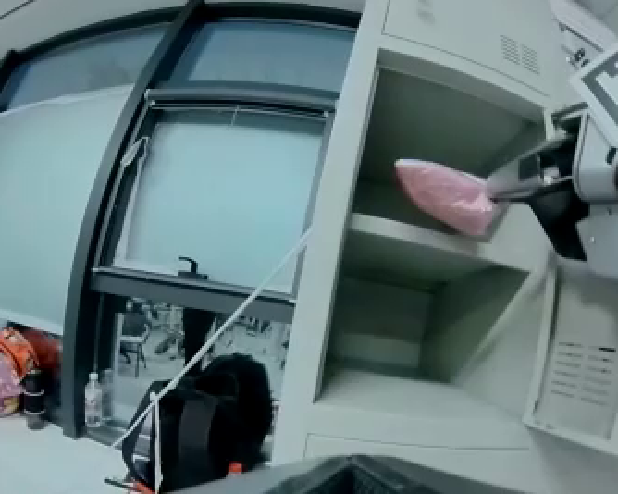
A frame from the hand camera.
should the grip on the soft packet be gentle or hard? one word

Gentle

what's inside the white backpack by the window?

The backpack is black; its contents aren't visible.

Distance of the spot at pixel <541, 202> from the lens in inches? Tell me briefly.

Somewhere near 8 inches.

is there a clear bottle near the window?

Yes, a clear bottle is standing by the window frame.

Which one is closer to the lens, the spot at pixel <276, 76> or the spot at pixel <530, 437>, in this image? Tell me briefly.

The nearer one is the spot at pixel <530, 437>.

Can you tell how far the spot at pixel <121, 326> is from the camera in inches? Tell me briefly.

Somewhere near 43 inches.

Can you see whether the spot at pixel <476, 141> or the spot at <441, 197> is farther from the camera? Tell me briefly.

The spot at pixel <476, 141>, it's more distant.

